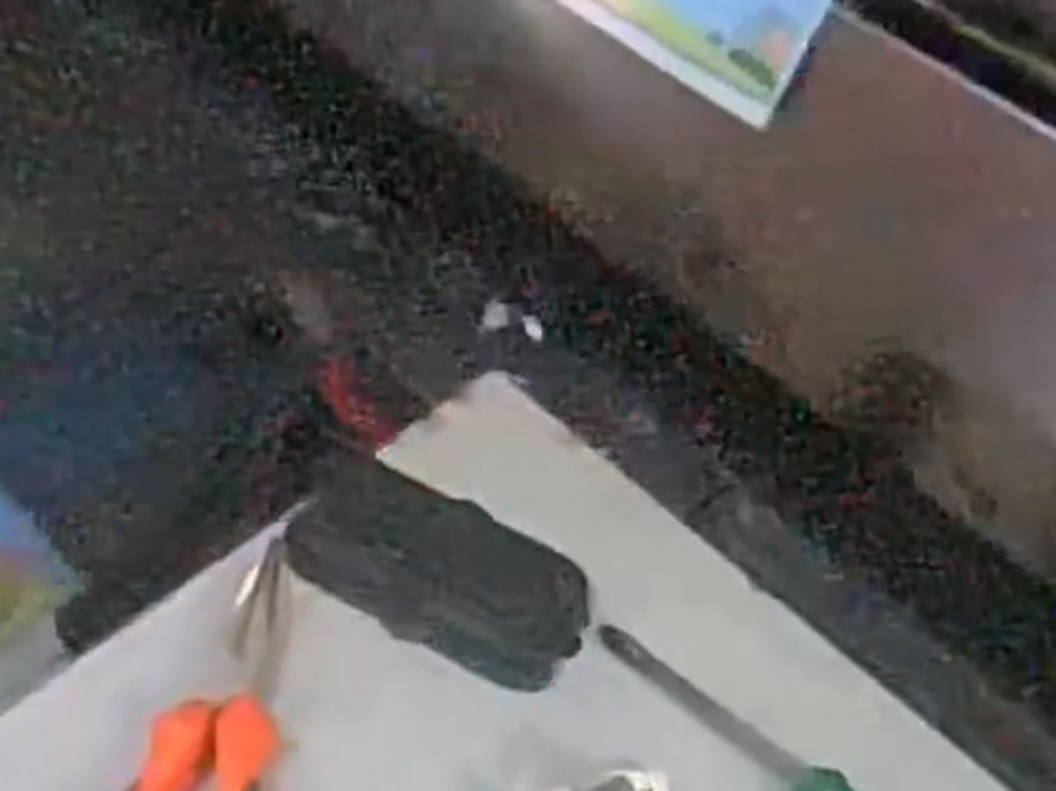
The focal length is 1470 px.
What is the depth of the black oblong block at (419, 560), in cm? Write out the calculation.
Edges: (310, 499), (578, 652)
Real span ~ 11.0 cm
Span in the image = sqrt((578 - 310)**2 + (652 - 499)**2) = 309 px
Depth = focal length * real span / span in the image = 1470 * 11.0 / 309 = 52.3 cm
